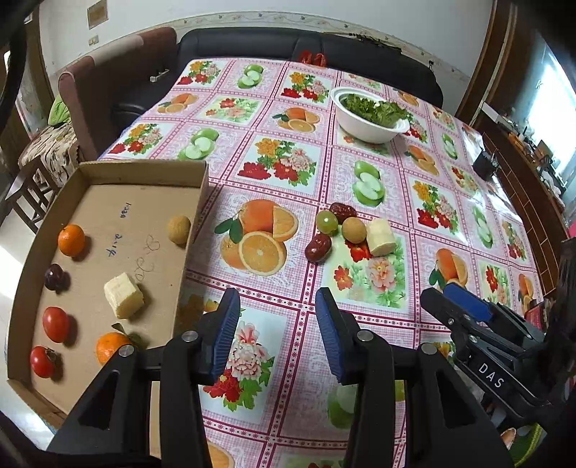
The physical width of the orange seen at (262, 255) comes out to 5 cm.
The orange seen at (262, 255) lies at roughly 21 cm from the camera.
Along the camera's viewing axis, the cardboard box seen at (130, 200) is 22 cm out.
